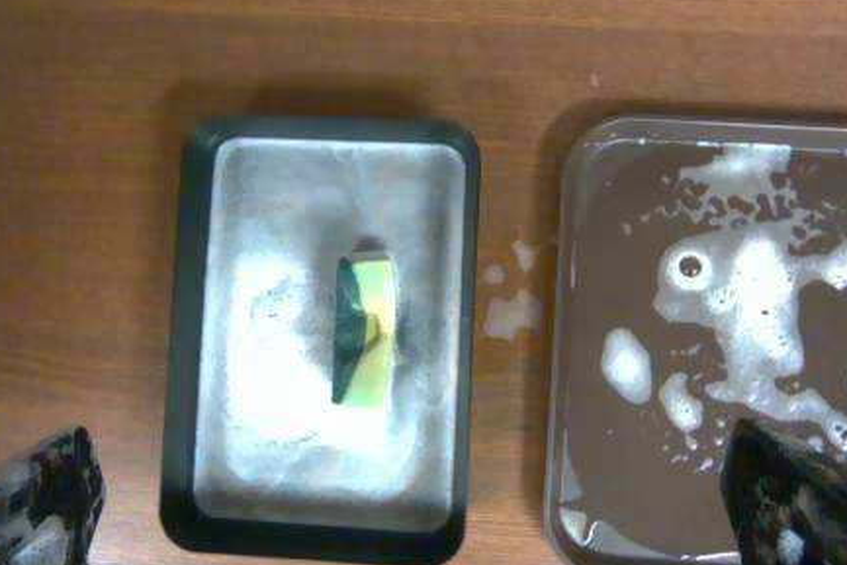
[INFO] left/right shift for the sponge located at (364, 341): left: 0.030 meters
[INFO] distance camera to the sponge located at (364, 341): 0.381 meters
